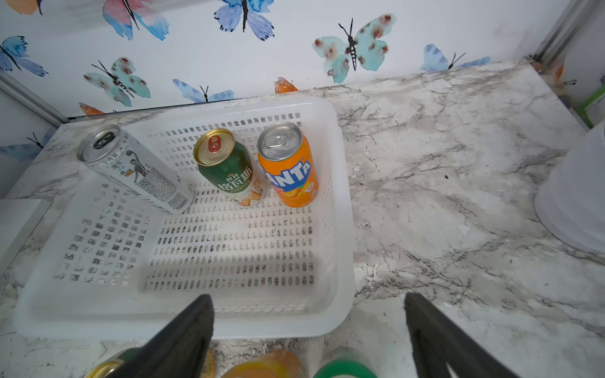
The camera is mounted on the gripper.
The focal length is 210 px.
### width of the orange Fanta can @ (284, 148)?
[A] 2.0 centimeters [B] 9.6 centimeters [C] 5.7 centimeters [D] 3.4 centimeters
C

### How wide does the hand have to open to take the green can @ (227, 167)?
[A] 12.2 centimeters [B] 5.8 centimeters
B

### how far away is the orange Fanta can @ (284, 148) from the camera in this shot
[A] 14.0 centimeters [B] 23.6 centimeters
B

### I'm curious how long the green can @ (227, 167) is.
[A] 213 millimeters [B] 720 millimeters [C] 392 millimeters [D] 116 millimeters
D

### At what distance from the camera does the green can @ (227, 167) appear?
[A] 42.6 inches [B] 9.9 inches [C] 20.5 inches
B

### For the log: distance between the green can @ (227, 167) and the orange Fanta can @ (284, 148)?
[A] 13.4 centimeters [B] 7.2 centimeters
B

